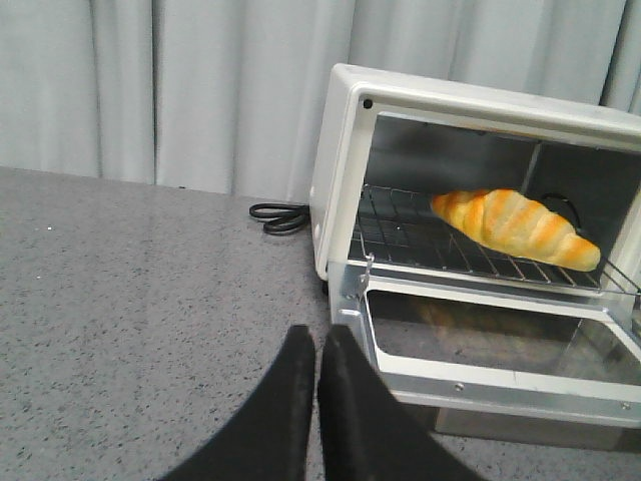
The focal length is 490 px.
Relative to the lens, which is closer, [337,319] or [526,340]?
[337,319]

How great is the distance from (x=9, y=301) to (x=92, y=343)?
0.304 ft

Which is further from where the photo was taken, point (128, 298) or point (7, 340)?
point (128, 298)

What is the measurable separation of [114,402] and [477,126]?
0.34 meters

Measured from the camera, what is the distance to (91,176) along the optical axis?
2.266ft

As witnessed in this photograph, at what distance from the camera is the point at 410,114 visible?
15.79 inches

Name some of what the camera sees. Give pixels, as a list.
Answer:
- black cord (278,214)

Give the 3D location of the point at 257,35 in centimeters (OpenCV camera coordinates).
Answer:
(-8.4, -24.0, 65.0)

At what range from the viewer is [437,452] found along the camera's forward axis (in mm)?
64

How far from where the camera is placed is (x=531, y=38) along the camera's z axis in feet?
2.18

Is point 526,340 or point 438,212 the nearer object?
point 526,340

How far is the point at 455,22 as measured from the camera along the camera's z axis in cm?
68.5

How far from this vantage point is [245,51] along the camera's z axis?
25.79 inches

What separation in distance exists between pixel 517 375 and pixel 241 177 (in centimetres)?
47.7

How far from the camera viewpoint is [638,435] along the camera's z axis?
0.34 meters

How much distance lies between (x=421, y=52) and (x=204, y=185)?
0.36m

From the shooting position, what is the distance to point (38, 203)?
58.3 centimetres

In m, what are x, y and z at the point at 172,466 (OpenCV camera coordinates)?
(-0.085, 0.141, 0.282)
